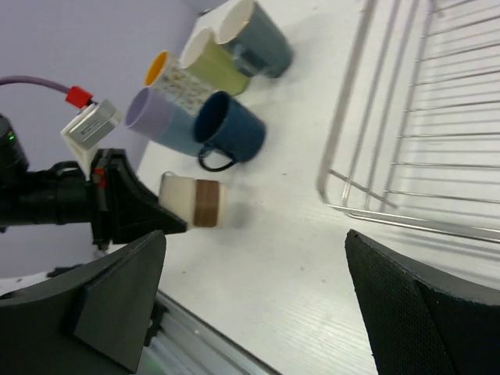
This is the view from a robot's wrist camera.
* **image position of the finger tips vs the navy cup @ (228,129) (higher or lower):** Lower
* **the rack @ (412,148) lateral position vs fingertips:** Right: 16.5 cm
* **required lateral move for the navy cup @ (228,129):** Left
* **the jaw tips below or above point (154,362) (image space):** Above
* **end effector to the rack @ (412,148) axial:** 15.9 cm
